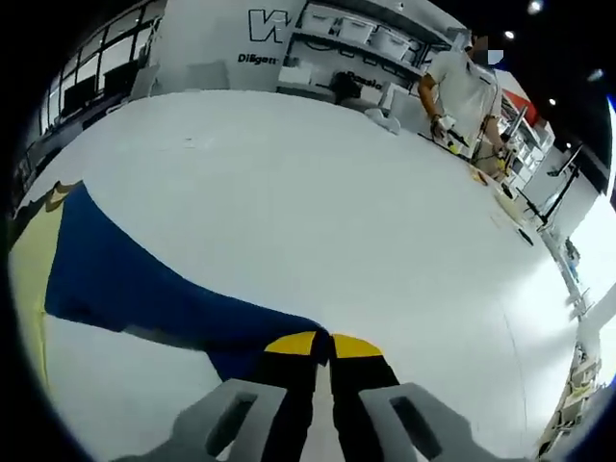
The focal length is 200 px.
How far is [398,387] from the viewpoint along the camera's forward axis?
0.183 ft

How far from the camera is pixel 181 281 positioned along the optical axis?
0.400 ft

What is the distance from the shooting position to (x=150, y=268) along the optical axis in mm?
118

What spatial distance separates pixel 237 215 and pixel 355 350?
16.1 cm

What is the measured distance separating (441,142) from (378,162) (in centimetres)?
71.9

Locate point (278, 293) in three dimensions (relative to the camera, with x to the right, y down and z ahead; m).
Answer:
(-0.031, 0.039, 0.147)

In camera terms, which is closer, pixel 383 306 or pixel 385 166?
pixel 383 306

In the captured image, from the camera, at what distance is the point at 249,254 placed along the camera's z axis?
162mm

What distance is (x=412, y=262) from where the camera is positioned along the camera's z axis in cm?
20.7

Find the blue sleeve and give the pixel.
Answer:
(144, 284)

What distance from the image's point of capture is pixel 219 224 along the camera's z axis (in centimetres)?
17.3

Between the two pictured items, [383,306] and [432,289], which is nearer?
[383,306]

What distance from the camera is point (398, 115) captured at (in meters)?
1.373

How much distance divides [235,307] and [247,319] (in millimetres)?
13

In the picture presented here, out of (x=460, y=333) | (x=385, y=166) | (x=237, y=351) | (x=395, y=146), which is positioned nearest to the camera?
(x=237, y=351)

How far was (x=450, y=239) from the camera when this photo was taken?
0.264 m

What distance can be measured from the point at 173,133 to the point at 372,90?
198.4cm

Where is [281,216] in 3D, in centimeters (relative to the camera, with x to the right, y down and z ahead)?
(-3.8, -2.5, 20.1)
